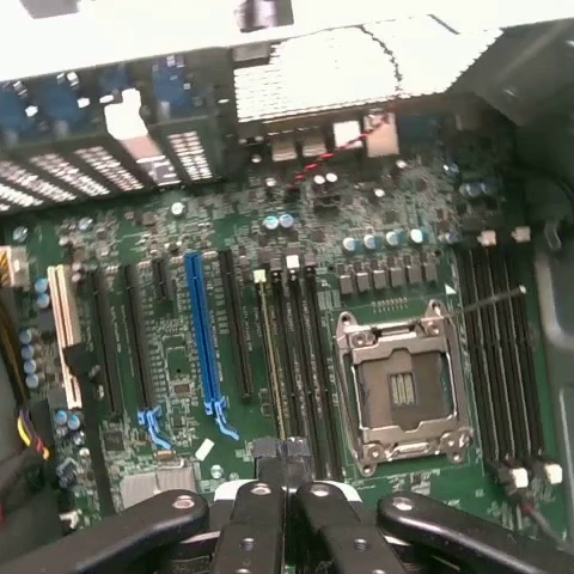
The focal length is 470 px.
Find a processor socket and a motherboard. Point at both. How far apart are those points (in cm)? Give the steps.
Processor socket: at (401, 382), depth ≈ 29.1 cm
Motherboard: at (346, 307), depth ≈ 29.3 cm
Offset in the image plane ≈ 5.7 cm
Depth offset = 29.3 - 29.1 = 0.2 cm
Straight-line distance = sqrt(offset in the image plane^2 + depth offset^2) = sqrt(5.7^2 + 0.2^2) = 5.7 cm
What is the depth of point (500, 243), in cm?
27.5
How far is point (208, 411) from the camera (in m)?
0.28
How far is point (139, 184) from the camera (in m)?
0.27
